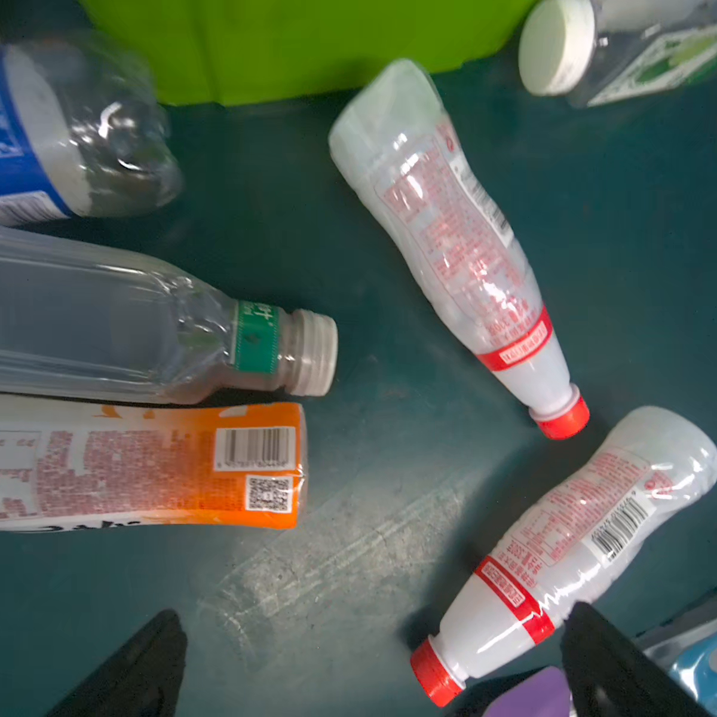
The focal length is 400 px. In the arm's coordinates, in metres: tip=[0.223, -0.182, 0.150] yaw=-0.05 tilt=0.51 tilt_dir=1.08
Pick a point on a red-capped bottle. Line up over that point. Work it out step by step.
Red-capped bottle: pixel (567, 554)
Where the gripper would land: (307, 484)
Offset right in the picture ≈ 0.137 m
Offset up in the picture ≈ -0.032 m
Picture right, in the arm's axes = (cos(yaw), sin(yaw)) = (cos(-0.05), sin(-0.05)) = (0.999, -0.050)
Picture up, in the arm's axes = (-sin(yaw), cos(yaw)) = (0.050, 0.999)
Move = offset right × picture right + offset up × picture up = 0.137 × (0.999, -0.050) + (-0.032) × (0.050, 0.999) = (0.135, -0.039) m
Goal = tip + move = (0.223, -0.182) + (0.135, -0.039) = (0.358, -0.221) m
Distance to move = √(0.135² + (-0.039)²) = 0.141 m
Already lined up (within 0.02 m)? 0.141 ≥ 0.02, so no
